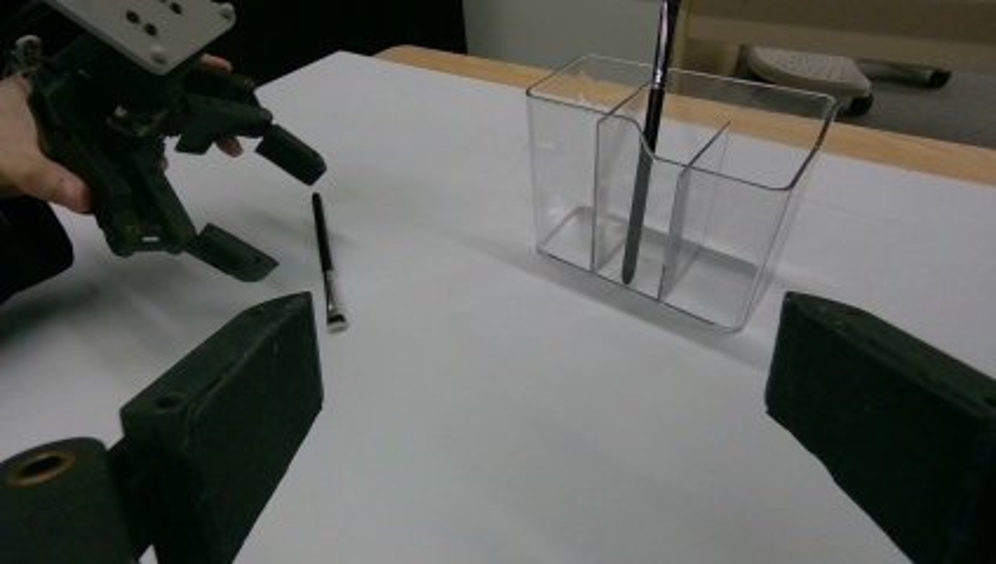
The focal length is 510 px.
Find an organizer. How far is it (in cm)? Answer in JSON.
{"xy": [741, 128], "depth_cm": 24.9}
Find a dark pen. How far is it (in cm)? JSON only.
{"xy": [337, 323], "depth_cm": 28.4}
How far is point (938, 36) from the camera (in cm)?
107.6
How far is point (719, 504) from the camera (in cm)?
19.6
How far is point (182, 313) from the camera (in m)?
0.31
